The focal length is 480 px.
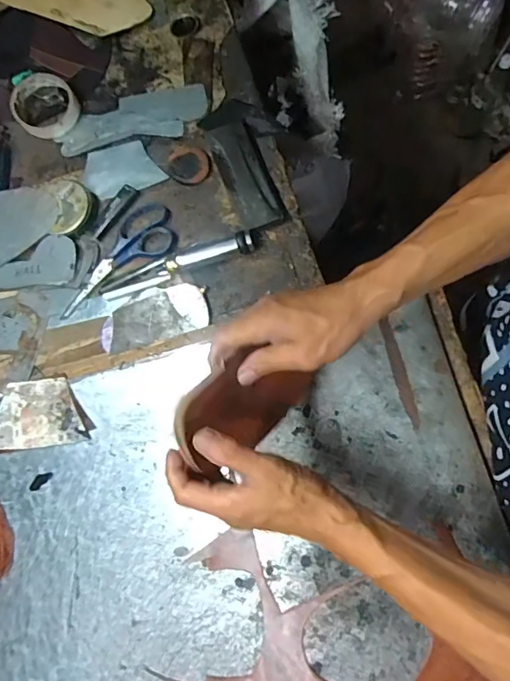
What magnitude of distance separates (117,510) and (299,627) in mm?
209

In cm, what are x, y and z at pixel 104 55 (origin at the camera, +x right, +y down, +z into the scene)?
(-22.3, -42.3, 69.0)

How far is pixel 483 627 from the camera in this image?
314mm

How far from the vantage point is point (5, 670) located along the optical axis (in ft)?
1.656

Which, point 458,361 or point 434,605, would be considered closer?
point 434,605

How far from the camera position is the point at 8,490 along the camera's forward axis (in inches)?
21.18

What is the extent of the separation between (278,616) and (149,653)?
12.8cm

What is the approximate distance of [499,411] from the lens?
401 millimetres

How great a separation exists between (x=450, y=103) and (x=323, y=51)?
835 millimetres

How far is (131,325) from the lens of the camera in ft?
1.866

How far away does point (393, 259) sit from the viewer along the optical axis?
0.371 meters

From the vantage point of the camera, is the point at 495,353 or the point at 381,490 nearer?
the point at 495,353

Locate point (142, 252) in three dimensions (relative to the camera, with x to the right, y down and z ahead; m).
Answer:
(-0.137, -0.109, 0.585)

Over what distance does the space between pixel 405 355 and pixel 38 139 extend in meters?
0.577

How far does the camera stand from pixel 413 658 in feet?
1.458

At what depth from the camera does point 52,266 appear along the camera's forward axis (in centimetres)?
59.6

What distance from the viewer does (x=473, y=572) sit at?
344mm

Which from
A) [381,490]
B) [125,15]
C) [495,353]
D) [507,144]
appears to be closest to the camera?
[495,353]

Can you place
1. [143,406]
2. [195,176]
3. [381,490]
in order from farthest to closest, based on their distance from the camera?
[195,176]
[143,406]
[381,490]

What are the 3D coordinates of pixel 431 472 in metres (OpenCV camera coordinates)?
(0.168, 0.124, 0.462)

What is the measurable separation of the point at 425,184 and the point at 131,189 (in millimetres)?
1214

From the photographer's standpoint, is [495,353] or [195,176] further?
[195,176]

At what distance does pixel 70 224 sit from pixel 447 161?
132.4 centimetres
